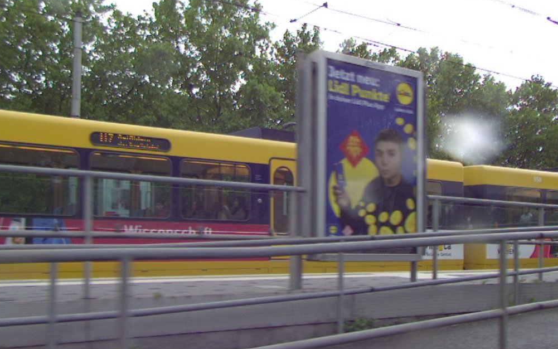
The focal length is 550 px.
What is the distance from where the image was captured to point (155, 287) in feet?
13.3

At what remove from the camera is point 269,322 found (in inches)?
177

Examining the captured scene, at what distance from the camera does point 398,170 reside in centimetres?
558

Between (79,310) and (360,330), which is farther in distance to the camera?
(360,330)

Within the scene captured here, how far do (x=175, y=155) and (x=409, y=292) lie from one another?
20.0ft

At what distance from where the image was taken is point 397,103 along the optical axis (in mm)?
5624

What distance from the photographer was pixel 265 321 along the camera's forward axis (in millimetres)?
4453

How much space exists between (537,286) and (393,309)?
2.28m

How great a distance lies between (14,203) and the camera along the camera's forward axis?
8.80 meters

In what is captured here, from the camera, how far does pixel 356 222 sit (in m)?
5.24

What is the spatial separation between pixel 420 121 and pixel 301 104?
1371 millimetres

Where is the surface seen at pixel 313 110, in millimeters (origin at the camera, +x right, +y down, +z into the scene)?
(307, -561, 5154)

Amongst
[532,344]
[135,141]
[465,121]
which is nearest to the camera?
[532,344]

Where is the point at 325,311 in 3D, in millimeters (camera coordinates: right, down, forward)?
(413, 1177, 4820)

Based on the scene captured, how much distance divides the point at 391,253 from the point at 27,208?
633 centimetres

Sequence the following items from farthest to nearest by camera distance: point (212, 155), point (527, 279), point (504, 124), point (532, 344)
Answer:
point (504, 124)
point (212, 155)
point (527, 279)
point (532, 344)

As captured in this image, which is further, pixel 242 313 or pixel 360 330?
pixel 360 330

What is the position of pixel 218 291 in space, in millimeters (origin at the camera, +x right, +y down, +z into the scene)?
(-482, 900, 4323)

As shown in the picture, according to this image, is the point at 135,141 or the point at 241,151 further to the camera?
the point at 241,151

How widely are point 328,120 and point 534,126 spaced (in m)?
52.5

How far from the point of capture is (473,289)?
588 cm

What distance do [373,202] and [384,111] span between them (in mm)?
866

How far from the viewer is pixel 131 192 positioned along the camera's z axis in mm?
12334
